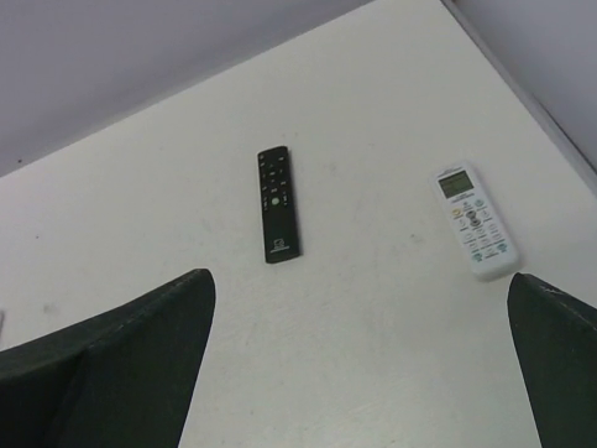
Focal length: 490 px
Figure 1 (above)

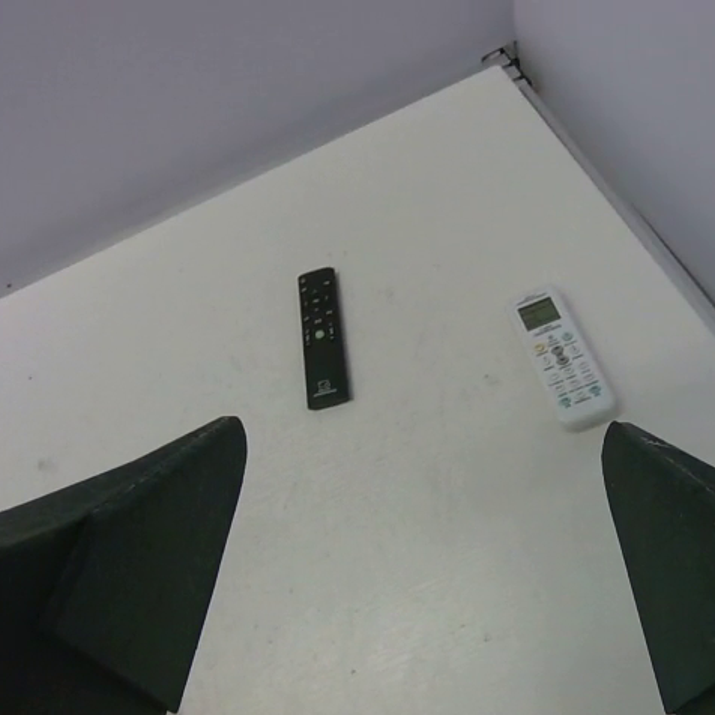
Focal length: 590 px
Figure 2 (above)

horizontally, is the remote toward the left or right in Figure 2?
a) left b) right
b
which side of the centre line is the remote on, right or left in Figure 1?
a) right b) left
a
